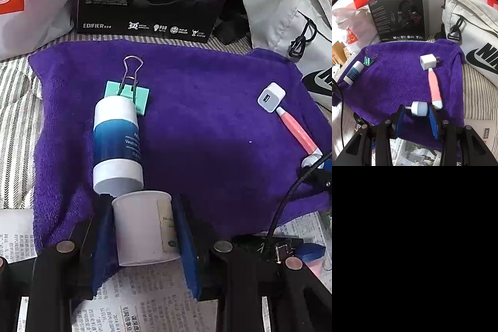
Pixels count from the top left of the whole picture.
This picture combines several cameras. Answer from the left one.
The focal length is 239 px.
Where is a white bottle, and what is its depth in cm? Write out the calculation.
Location: (118, 146)
Edges: (93, 147), (139, 145)
Span in the image = √((139 - 93)² + (147 - 145)²) = 46 px
Actual span ≈ 3.3 cm
Depth = focal length · actual span / span in the image = 239 · 3.3 / 46 = 17.1 cm
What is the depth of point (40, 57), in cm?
21.9
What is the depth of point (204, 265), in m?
0.072
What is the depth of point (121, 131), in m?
0.174
